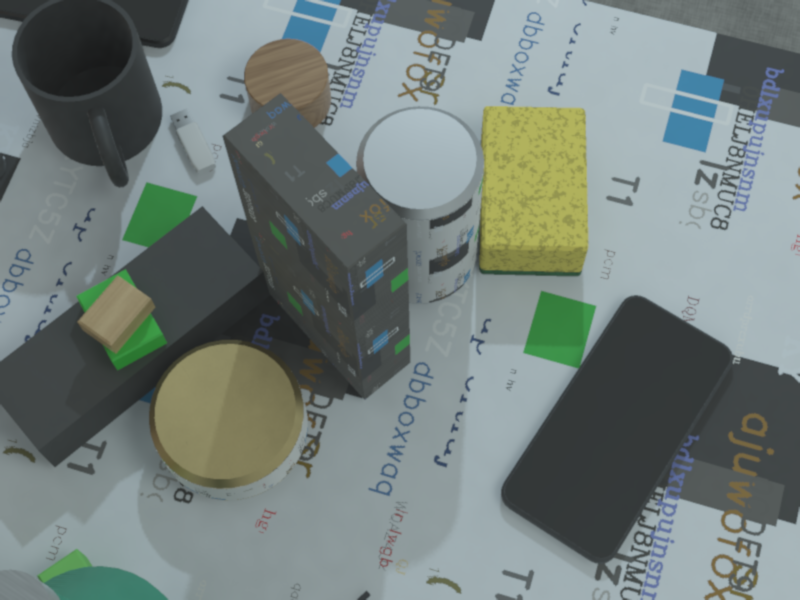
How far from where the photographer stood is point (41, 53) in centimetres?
79.4

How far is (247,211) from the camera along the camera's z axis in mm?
677

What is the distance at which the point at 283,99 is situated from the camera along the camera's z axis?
616mm

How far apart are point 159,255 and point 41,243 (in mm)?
91

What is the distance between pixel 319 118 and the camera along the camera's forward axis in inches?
32.26

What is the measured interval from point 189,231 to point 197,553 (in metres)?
0.182

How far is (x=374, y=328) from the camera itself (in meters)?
0.671

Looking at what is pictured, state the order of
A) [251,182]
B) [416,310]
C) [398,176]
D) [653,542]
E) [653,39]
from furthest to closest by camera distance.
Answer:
[653,39] → [416,310] → [653,542] → [398,176] → [251,182]

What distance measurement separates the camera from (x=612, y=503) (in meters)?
0.724

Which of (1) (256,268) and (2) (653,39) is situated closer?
(1) (256,268)

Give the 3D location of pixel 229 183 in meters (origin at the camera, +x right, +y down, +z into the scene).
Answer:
(-0.105, -0.072, 0.811)

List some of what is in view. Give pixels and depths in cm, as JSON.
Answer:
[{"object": "mug", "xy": [84, 65], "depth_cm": 83.4}, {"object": "cylinder", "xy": [290, 78], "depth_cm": 80.2}]

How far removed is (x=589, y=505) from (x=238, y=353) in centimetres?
21.0

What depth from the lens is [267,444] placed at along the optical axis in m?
0.712

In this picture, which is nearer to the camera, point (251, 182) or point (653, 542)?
point (251, 182)

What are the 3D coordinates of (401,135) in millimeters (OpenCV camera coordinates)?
(1, -85, 683)

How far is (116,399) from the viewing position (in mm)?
736

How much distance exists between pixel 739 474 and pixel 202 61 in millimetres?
417
